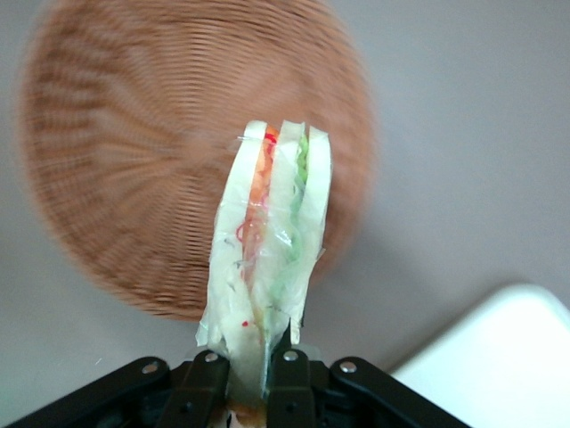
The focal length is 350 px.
Locate the wrapped sandwich with one point. (x=268, y=242)
